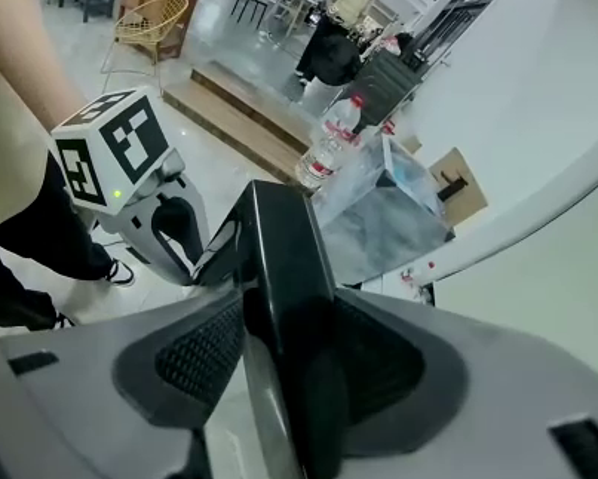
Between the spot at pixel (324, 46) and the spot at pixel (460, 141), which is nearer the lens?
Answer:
spot at pixel (460, 141)
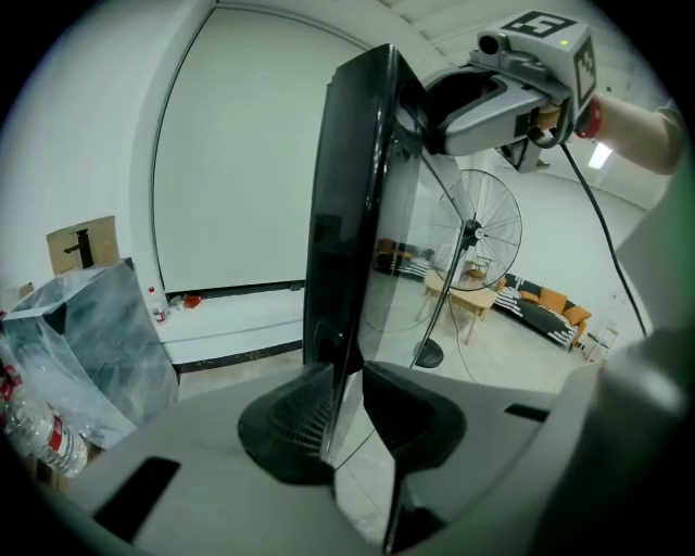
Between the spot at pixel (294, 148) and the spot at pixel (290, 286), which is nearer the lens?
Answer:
spot at pixel (294, 148)
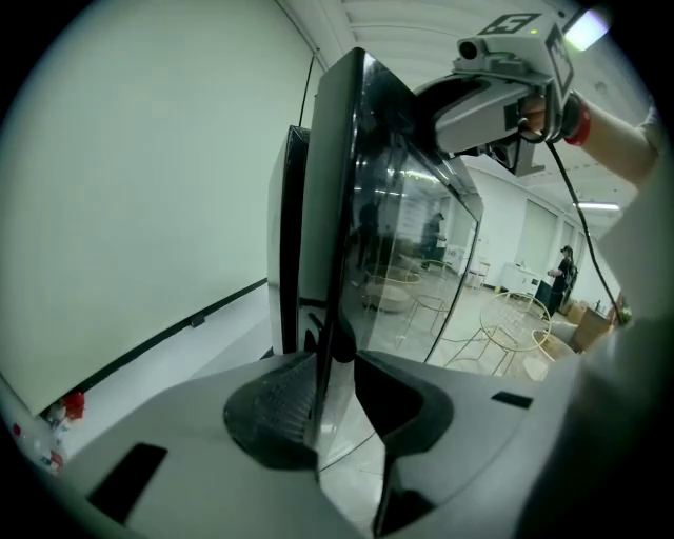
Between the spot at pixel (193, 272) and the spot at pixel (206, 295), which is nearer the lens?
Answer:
spot at pixel (193, 272)
